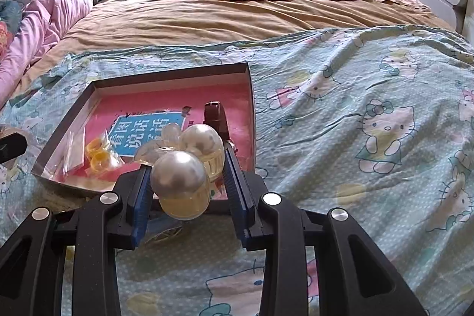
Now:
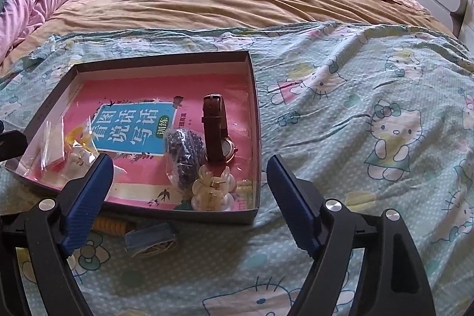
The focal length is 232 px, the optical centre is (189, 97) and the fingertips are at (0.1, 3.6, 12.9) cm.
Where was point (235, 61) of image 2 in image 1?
[237, 72]
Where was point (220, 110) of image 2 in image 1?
[219, 115]
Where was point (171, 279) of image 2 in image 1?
[179, 264]
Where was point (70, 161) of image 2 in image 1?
[91, 166]
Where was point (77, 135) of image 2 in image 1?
[96, 143]
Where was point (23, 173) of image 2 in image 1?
[48, 178]
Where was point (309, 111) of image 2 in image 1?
[303, 113]
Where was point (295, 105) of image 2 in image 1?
[291, 108]
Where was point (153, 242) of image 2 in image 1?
[164, 229]
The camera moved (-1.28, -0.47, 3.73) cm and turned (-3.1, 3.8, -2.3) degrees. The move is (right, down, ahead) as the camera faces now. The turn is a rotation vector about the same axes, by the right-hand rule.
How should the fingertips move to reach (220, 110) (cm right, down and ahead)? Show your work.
Same point in image 1: (219, 115)
Lens distortion: small
Without the rotation = (219, 115) rotated by (3.1, -3.8, 2.3) degrees = (203, 103)
Parallax in x = 203 - 220 = -17 px
Pixels from centre = 203 - 189 = 14 px
Depth = (focal length × move right - pixels from centre × move ahead) / parallax = (232 × (-1.28) - 14 × 3.73) / (-17) = (-296.96 - 52.22) / (-17) = -349.18 / (-17) = 20.5 cm
Right of the camera = (x - centre x) × depth / focal length = (220 - 189) × 20.5 / 232 = 2.7 cm
Down from the camera = (y - centre y) × depth / focal length = (110 - 97) × 20.5 / 232 = 1.1 cm
Offset = (right, down, depth) - fingertips = (2.7, 1.1, 20.5) - (0.1, 3.6, 12.9) = (2.6, -2.5, 7.6) cm
Between the fingers? no
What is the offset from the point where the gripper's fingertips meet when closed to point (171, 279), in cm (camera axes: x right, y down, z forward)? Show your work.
Same point in image 1: (179, 264)
Lens distortion: too large to triangulate
Depth ≈ 15.1 cm
Right of the camera ≈ -1.5 cm
Down from the camera ≈ 15.4 cm
Offset = (right, down, depth) - fingertips = (-1.5, 15.4, 15.1) - (0.1, 3.6, 12.9) = (-1.6, 11.8, 2.2) cm
Between the fingers? no
